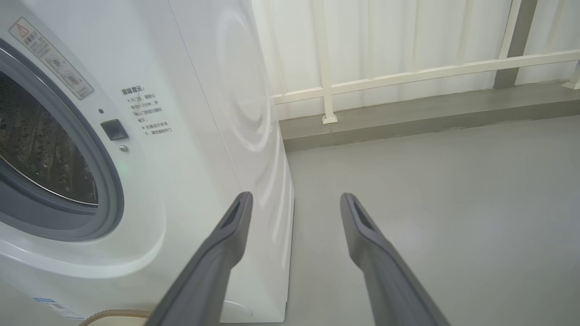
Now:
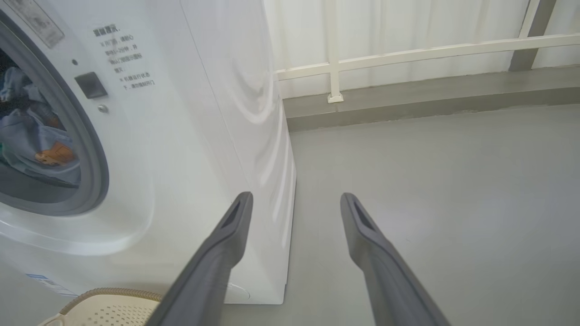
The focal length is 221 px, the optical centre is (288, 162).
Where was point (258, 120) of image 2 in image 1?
[257, 148]
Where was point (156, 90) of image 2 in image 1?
[172, 135]
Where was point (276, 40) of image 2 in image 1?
[272, 67]
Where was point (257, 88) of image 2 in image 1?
[256, 119]
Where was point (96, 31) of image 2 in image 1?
[124, 90]
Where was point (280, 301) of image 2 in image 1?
[281, 319]
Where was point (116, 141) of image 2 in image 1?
[132, 174]
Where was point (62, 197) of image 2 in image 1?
[77, 223]
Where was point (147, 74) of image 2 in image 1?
[165, 123]
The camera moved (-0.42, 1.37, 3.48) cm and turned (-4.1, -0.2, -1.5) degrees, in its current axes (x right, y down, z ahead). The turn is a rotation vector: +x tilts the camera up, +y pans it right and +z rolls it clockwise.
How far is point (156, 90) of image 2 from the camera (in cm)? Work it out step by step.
Same point in image 1: (172, 135)
Lens distortion: small
With the camera's turn undone = (172, 135) rotated by (4.1, 0.2, 1.5) degrees = (173, 116)
Shift in y = 116 - 90 = 26 px
Pixels from centre = 116 - 162 = -46 px
Depth = (focal length * move down - pixels from centre * move ahead) / shift = (221 * 1.37 - (-46) * 3.48) / 26 = (302.77 - (-160.08)) / 26 = 462.85 / 26 = 17.8 cm
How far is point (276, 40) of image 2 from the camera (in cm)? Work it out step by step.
Same point in image 1: (272, 67)
Lens distortion: small
With the camera's turn undone = (272, 67) rotated by (4.1, 0.2, 1.5) degrees = (275, 47)
Shift in y = 47 - 40 = 7 px, too small to triangulate
Estimated depth ≈ 87.3 cm
